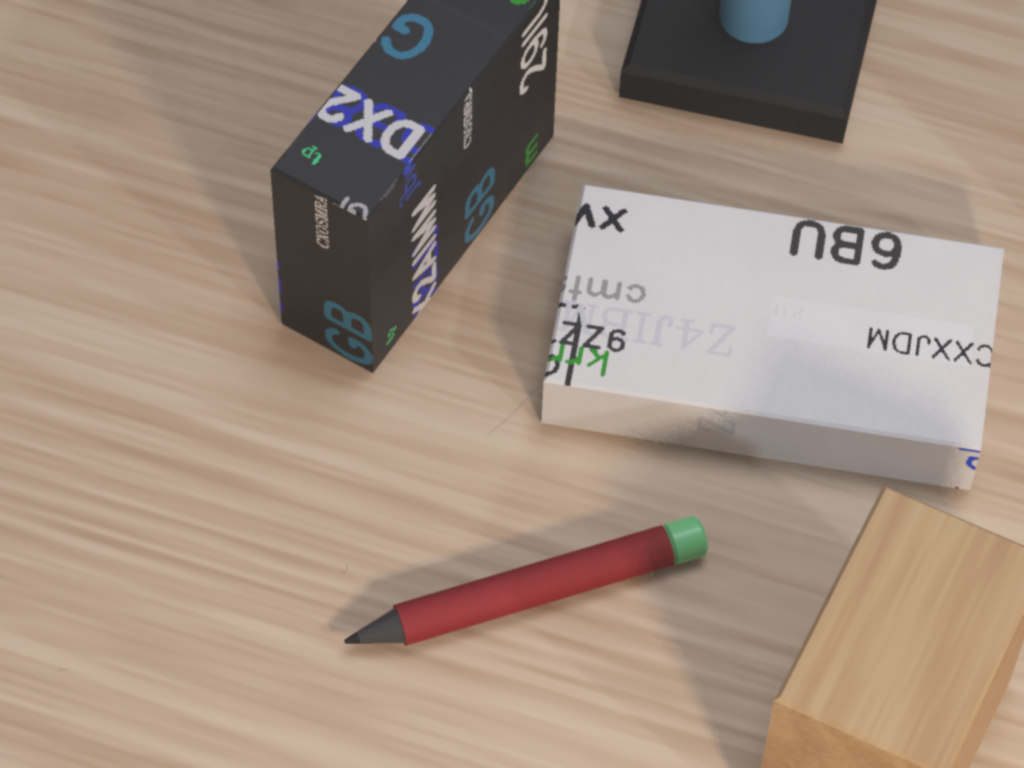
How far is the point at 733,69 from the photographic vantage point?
88.5 cm

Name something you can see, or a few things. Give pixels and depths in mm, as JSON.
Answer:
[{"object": "box", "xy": [409, 166], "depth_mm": 801}]

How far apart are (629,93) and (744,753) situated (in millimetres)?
191

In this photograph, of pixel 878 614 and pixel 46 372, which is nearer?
pixel 878 614

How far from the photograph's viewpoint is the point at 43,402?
0.846 meters

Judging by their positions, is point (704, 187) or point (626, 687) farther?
point (704, 187)

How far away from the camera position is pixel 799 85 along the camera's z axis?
0.883 m

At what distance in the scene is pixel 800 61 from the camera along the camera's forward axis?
88.7 cm

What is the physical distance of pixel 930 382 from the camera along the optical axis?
829mm

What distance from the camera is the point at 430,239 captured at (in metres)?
0.841

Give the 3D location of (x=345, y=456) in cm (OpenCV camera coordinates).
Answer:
(-4.1, 1.8, 83.9)

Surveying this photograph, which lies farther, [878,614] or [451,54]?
[451,54]

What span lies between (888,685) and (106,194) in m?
0.262

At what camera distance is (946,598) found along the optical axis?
29.51 inches

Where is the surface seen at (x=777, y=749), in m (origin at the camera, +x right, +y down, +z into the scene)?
(0.059, 0.082, 0.755)

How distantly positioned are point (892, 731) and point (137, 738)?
18.3 cm

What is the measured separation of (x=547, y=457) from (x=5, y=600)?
0.138 m

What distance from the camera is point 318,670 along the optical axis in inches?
31.81
